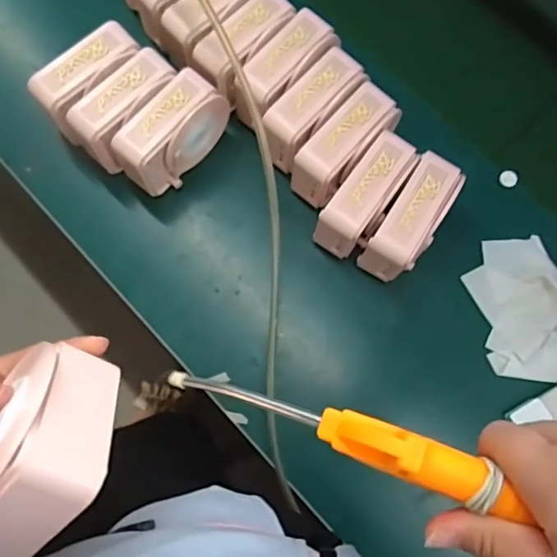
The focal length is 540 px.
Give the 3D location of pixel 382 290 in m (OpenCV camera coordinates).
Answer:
(0.120, 0.014, 0.627)

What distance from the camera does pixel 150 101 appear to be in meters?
0.58

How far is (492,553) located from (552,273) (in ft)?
1.54

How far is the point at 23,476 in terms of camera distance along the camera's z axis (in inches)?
10.58

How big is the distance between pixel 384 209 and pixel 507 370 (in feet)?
0.75

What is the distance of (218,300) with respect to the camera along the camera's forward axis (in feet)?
2.06

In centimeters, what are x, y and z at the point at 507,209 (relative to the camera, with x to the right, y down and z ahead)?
(27.7, -8.4, 65.6)

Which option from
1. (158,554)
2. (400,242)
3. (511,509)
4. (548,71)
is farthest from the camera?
(548,71)

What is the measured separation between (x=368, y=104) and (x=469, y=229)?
198 millimetres

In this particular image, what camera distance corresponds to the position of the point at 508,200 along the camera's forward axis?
0.66 m

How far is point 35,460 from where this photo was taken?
274 mm

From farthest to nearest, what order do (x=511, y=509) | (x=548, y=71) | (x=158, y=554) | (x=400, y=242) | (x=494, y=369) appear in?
(x=548, y=71), (x=494, y=369), (x=400, y=242), (x=158, y=554), (x=511, y=509)

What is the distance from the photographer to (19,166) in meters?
0.67

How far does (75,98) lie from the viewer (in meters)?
0.58

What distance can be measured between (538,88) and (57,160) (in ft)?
2.10

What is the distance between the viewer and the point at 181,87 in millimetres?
579

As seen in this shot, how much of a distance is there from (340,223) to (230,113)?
0.21m

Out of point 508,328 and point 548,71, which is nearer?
point 508,328

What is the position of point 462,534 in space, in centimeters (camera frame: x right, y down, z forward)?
(7.5, 10.4, 21.9)

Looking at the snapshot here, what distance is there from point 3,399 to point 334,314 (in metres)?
0.38

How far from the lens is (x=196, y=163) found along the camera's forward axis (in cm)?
65.3

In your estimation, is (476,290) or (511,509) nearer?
(511,509)
